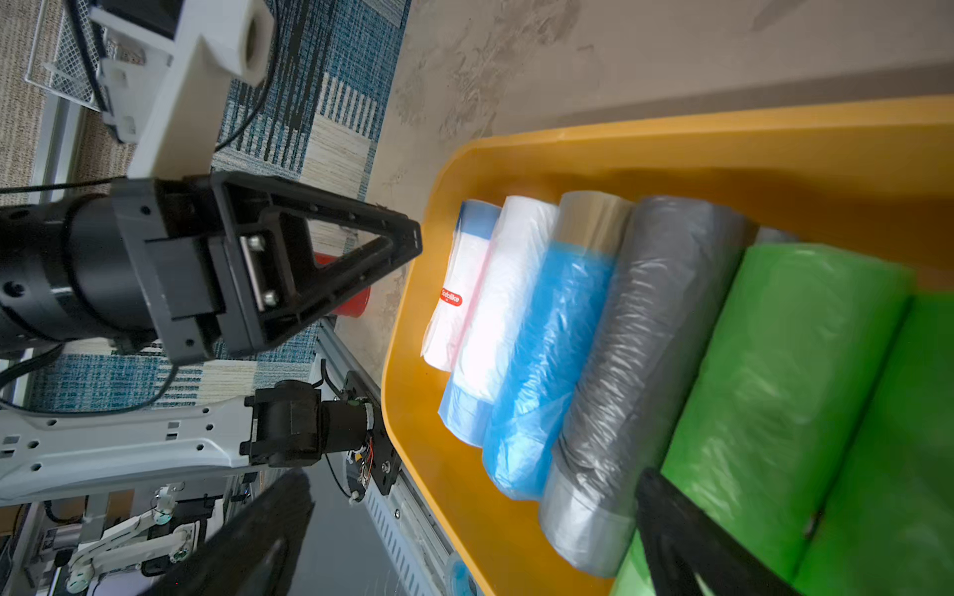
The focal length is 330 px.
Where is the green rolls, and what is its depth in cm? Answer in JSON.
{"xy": [783, 393], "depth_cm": 10.4}
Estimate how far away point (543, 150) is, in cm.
22.1
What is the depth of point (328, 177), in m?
0.671
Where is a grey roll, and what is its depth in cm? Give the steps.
Location: (634, 361)
Opposite edges: (561, 556), (700, 200)
Size in pixels = √((700 − 561)² + (556 − 200)²) = 382 px
True size ≈ 14.9 cm
Depth = focal length × true size / size in pixels = 330 × 14.9 / 382 = 12.9 cm
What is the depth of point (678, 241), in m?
0.131
